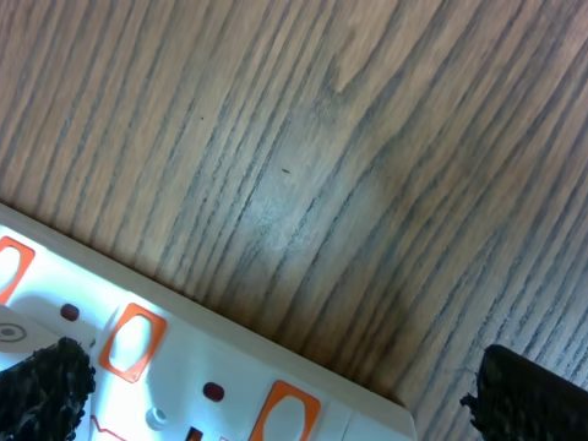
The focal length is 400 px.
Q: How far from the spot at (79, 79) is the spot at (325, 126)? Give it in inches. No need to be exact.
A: My estimate is 4 inches.
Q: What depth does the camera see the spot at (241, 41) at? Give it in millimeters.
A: Its depth is about 141 millimeters.
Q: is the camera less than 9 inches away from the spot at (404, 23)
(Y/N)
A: Y
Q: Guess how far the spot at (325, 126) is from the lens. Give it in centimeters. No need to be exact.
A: I'd estimate 14 centimeters.
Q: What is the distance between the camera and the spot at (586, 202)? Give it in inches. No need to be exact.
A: Its depth is about 5 inches.
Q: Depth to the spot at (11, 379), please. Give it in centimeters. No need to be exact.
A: 7 centimeters.
